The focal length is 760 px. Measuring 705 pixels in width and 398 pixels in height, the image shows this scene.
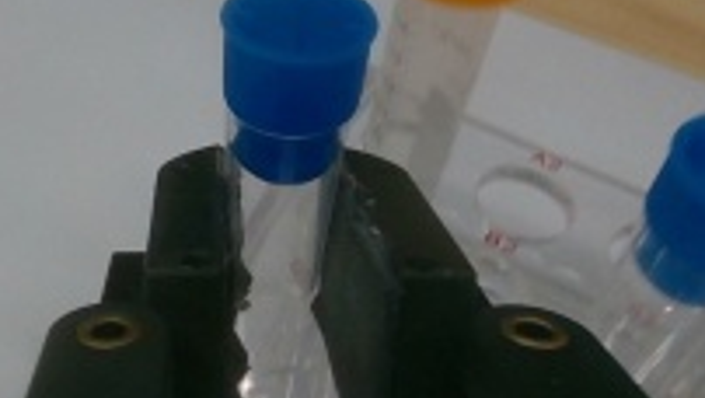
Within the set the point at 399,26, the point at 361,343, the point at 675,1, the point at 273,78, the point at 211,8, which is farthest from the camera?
the point at 675,1

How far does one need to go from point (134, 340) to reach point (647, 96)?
0.832 feet

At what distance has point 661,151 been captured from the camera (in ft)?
0.879

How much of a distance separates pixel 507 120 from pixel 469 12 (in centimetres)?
15.4

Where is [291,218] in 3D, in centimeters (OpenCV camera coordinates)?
(-0.6, 0.2, 7.8)

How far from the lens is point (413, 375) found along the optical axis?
0.080 metres

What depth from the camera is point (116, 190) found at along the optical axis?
224mm

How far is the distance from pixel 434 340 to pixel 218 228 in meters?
0.024

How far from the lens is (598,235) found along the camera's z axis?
0.144m

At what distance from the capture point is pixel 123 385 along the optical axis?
62 millimetres

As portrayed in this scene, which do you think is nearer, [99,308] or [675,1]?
[99,308]

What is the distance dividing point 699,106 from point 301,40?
0.830ft

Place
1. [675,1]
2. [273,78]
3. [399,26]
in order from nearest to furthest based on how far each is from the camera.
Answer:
[273,78] → [399,26] → [675,1]

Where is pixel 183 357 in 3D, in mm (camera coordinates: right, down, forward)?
(-17, 16, 76)

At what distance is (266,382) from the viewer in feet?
0.312

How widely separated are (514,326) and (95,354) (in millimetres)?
40

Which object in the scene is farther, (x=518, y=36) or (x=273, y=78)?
(x=518, y=36)

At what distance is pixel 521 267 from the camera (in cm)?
13.8

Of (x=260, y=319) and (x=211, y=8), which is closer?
(x=260, y=319)

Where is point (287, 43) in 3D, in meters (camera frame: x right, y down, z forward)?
(-0.006, -0.013, 0.063)

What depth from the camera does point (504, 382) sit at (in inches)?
2.70

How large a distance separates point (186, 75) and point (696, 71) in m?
0.205

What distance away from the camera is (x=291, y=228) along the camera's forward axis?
0.262 feet
